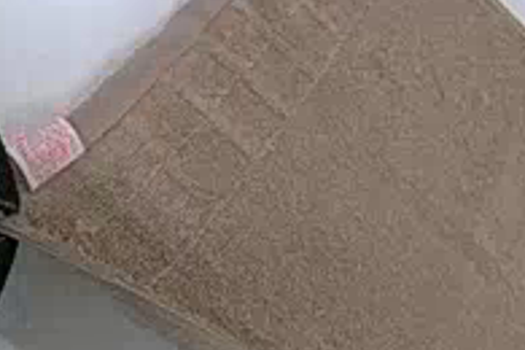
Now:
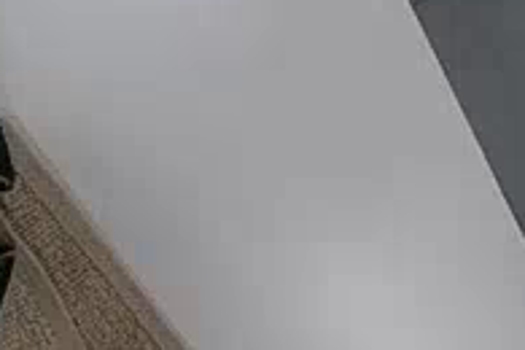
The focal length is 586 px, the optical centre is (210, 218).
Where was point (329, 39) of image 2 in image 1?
out of view
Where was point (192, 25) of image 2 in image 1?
out of view
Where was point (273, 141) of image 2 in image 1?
out of view
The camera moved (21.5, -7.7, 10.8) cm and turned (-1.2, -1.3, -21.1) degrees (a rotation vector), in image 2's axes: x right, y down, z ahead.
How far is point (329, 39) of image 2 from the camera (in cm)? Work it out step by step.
Same point in image 1: out of view, so can't triangulate
Depth by eye ~ 27.7 cm
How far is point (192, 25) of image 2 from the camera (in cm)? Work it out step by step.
Same point in image 1: out of view, so can't triangulate
Depth by eye ~ 24.5 cm
